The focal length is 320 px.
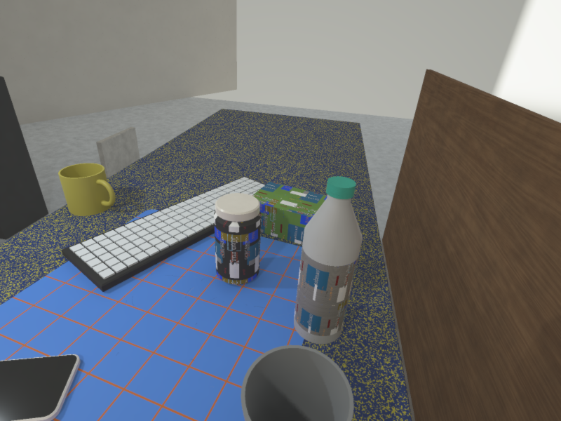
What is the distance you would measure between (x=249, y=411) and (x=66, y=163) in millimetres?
2688

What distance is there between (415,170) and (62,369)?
1.268 m

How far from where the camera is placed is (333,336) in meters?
0.417

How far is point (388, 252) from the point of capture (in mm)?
1563

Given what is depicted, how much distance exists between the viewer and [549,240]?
50.2cm

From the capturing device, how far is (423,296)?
101.7cm

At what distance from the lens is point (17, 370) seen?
354mm

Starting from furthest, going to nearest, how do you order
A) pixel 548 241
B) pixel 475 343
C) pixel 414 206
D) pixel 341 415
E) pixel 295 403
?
pixel 414 206, pixel 475 343, pixel 548 241, pixel 295 403, pixel 341 415

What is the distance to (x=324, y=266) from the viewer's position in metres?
0.358

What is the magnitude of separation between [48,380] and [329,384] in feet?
0.981

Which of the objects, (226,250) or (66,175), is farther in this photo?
(66,175)

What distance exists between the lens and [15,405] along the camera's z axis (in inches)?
12.69

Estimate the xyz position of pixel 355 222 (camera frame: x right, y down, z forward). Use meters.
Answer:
(0.082, 0.013, 0.354)

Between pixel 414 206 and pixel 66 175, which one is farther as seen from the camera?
pixel 414 206

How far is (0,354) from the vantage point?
377 millimetres

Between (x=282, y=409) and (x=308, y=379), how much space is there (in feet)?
0.158

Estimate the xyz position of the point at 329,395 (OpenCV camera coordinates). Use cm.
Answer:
(4.3, 16.0, 28.1)
